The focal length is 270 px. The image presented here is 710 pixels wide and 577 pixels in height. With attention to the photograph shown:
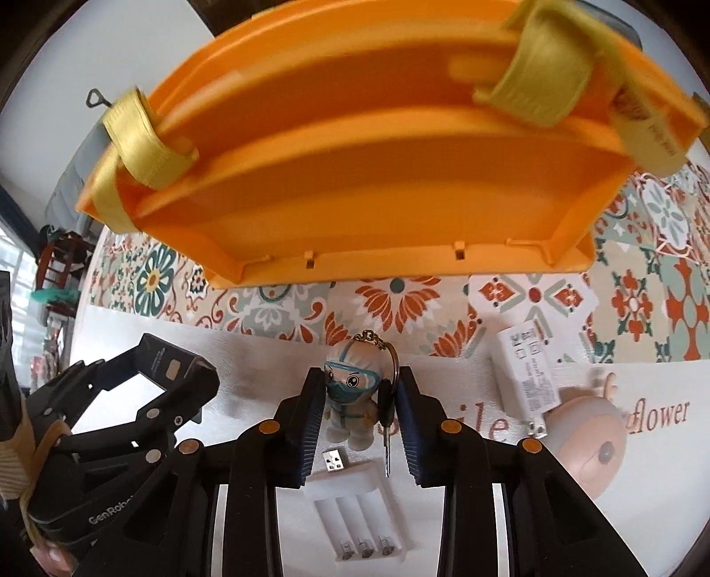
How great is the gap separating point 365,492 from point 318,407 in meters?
0.08

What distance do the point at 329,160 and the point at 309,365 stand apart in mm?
128

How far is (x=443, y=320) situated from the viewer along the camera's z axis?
0.16m

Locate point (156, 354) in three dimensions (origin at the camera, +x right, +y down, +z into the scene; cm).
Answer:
(-12.6, 3.0, 13.3)

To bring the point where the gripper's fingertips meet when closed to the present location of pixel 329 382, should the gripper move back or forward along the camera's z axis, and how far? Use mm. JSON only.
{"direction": "back", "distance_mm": 22}

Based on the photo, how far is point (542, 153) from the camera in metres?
0.07

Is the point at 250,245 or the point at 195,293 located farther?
the point at 195,293

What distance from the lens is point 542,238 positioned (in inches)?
5.26

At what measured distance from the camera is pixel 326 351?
0.577 feet

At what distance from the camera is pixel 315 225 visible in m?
0.14

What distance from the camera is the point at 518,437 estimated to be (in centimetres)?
13.0

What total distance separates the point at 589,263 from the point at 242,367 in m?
0.25

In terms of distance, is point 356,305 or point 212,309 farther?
point 212,309

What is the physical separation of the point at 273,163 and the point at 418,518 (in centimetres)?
19.7

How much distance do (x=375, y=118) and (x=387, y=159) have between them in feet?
0.09

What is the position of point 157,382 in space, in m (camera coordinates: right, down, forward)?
(-0.118, 0.045, 0.124)

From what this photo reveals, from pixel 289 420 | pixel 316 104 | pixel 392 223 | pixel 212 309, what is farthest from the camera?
pixel 212 309

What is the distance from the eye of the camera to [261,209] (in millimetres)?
125

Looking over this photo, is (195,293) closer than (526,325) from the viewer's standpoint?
No

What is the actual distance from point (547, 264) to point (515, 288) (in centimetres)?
2.7

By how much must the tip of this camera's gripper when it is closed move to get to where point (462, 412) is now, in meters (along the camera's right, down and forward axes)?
(0.059, 0.026, 0.015)

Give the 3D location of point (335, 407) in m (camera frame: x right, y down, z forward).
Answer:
(-0.010, 0.043, 0.110)

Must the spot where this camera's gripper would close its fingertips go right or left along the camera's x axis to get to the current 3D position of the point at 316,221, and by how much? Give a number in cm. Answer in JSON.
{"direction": "left", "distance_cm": 2.4}

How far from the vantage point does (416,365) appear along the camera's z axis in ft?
0.52

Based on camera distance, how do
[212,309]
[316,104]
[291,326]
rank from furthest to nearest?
[212,309]
[291,326]
[316,104]

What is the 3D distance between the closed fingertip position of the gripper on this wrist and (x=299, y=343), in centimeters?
6.8

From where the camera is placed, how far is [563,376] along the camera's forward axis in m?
0.13
